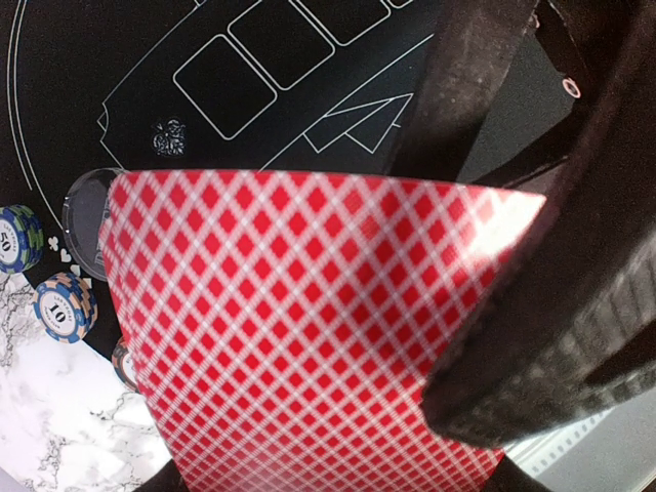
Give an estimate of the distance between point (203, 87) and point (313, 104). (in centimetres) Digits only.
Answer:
5.4
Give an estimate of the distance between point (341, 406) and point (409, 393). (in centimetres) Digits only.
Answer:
1.1
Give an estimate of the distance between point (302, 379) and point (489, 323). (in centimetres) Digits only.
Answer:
3.0
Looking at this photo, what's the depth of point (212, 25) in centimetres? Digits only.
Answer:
13.5
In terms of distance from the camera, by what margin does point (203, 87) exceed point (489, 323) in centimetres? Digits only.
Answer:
11.7
